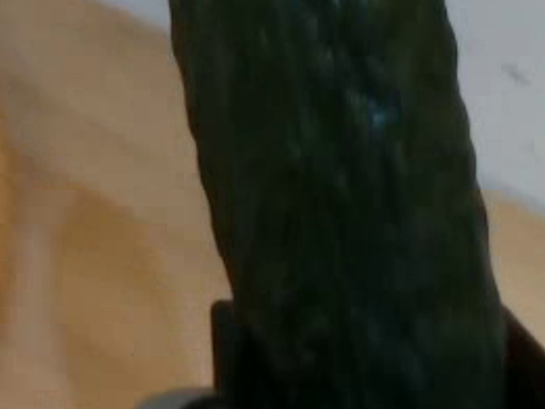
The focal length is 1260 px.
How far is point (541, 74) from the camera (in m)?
0.477
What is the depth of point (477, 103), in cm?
47.4
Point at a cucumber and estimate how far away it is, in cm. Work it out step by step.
Position in the image: (312, 36)
Edges: (196, 141), (458, 88)
Apparent span = √((458 - 196)² + (141 - 88)²) = 267 px
Actual span ≈ 3.1 cm
Distance from the camera = focal length × actual span / apparent span = 1260 × 3.1 / 267 = 14.6 cm
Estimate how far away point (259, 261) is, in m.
0.147
